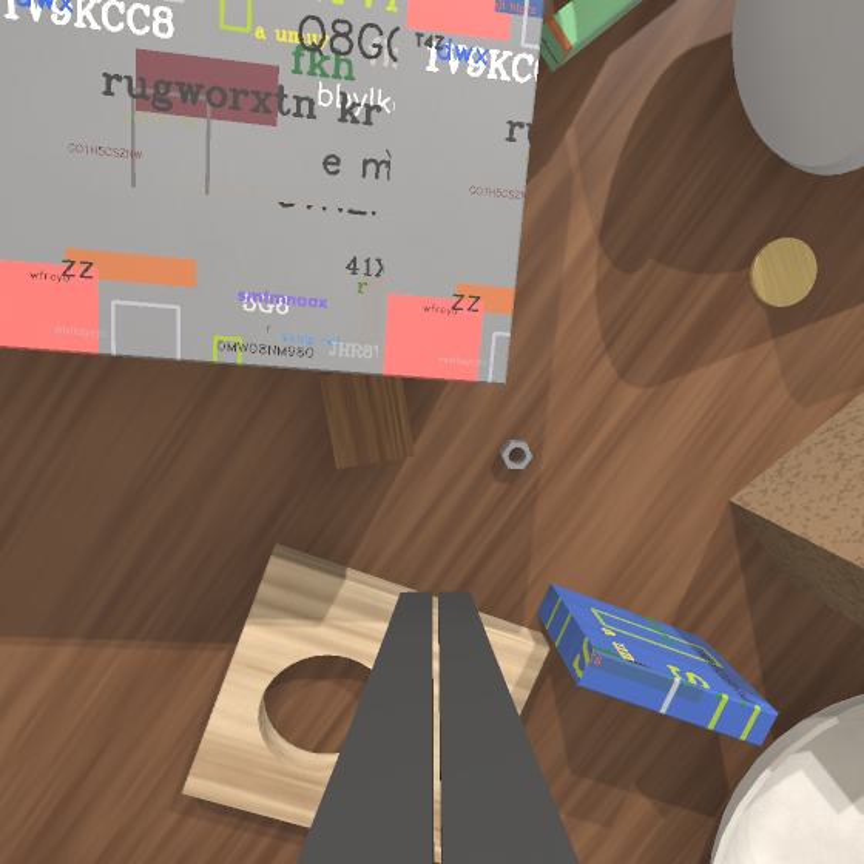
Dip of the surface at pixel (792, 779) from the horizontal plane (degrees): 0°
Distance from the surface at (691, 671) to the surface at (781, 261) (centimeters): 14.5 centimetres
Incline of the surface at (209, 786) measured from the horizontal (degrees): 0°
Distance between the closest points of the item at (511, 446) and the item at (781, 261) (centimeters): 9.8 centimetres
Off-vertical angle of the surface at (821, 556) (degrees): 0°
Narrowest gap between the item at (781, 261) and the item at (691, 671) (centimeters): 12.5 centimetres
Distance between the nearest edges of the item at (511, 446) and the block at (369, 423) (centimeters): 3.2 centimetres
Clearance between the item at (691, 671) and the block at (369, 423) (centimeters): 7.5 centimetres
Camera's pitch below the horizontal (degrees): 79°
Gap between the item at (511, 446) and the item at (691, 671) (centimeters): 4.8 centimetres
